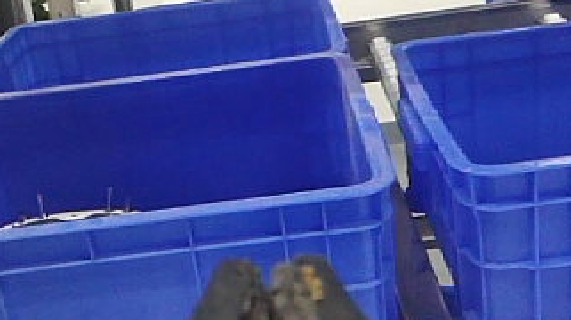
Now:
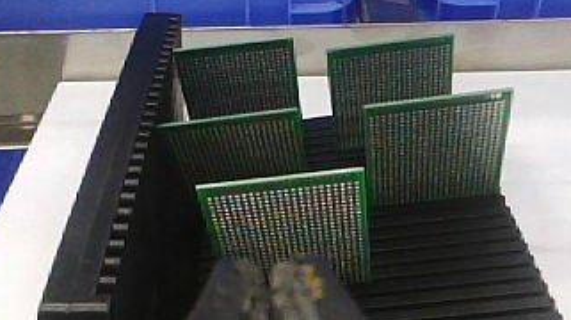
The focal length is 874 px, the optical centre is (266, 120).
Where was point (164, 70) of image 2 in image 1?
out of view
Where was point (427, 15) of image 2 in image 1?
out of view
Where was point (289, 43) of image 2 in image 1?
out of view
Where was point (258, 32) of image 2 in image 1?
out of view
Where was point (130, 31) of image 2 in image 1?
out of view
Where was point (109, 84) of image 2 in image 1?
out of view
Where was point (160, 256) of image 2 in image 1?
out of view
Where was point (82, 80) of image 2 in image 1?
out of view
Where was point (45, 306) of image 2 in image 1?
out of view
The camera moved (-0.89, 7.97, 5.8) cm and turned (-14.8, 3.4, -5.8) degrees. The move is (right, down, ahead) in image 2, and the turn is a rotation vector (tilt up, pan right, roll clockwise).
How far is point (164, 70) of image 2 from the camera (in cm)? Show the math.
Same point in image 1: out of view, so can't triangulate
Depth ≈ 38.3 cm
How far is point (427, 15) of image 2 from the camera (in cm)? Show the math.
Same point in image 1: out of view, so can't triangulate
Depth ≈ 59.8 cm
